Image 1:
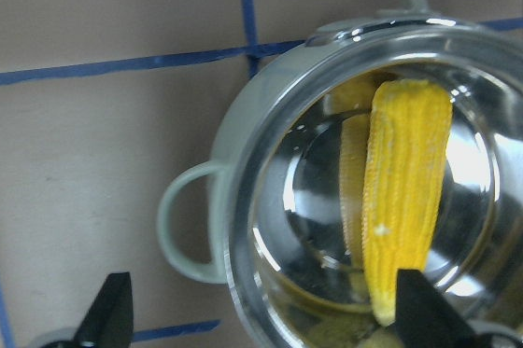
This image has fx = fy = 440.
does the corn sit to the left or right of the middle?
right

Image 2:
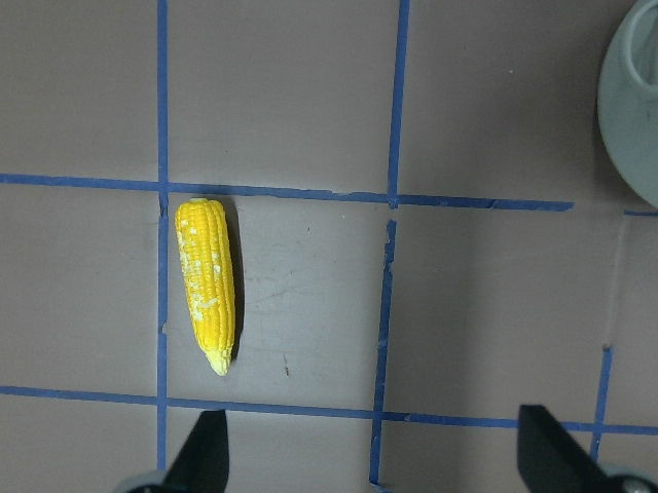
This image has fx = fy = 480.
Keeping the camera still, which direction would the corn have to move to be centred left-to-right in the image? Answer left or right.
right

